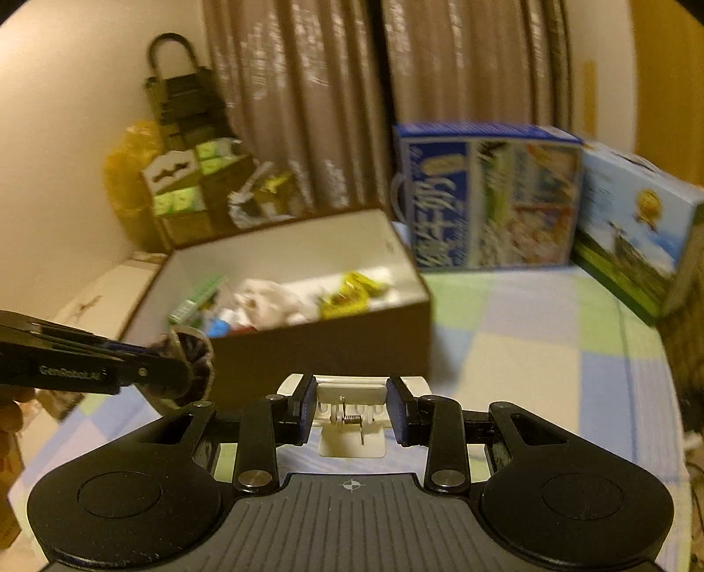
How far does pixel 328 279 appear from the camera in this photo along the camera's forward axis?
21.42 inches

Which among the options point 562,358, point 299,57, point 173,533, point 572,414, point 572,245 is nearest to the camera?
point 173,533

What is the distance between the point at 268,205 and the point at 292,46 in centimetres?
97.6

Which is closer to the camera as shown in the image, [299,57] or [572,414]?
[572,414]

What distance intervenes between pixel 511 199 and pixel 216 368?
44.3 cm

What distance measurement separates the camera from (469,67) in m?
1.04

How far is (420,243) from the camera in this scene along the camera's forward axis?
1.609 feet

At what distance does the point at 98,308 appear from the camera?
1159mm

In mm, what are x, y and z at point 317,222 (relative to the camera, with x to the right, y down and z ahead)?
(-53, -123, 486)

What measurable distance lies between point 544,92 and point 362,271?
1.11m

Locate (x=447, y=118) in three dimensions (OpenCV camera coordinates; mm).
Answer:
(422, -819, 1247)

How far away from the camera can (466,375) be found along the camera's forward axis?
359 millimetres

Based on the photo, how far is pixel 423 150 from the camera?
0.40 m

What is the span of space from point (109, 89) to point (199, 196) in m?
0.99

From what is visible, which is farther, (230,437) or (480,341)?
(480,341)

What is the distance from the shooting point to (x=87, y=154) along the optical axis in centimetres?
113.7

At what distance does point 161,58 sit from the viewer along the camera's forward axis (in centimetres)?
127.4

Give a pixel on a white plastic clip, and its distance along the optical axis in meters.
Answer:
[350, 415], 0.141 meters
